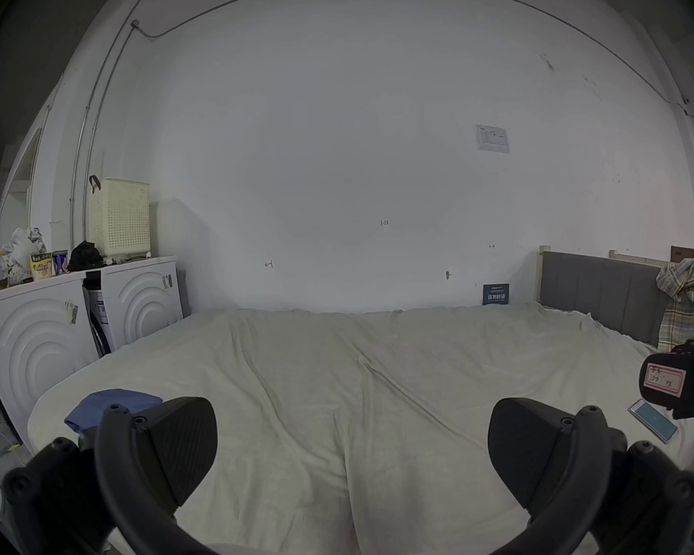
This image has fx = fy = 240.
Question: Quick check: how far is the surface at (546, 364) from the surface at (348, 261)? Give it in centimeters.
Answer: 100.2 cm.

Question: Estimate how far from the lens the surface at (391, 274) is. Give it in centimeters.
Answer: 126.5 cm.

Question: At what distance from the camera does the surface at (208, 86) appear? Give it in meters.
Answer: 1.167 m.

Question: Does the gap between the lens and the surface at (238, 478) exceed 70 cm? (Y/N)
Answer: N.

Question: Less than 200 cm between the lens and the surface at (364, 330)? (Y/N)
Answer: Y.

